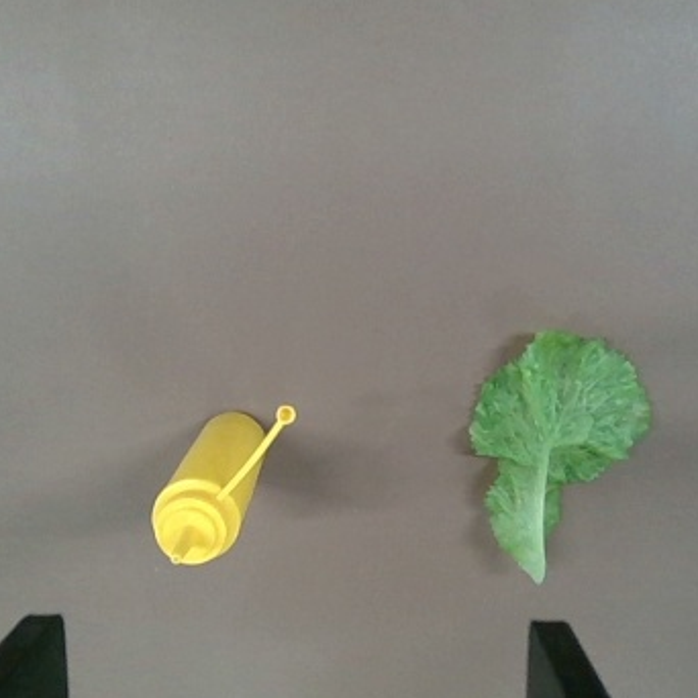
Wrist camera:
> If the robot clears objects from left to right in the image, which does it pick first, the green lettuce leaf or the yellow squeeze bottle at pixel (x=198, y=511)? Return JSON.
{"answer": "the yellow squeeze bottle"}
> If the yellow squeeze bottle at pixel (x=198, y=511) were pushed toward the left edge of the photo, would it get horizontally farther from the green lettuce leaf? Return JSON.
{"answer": "yes"}
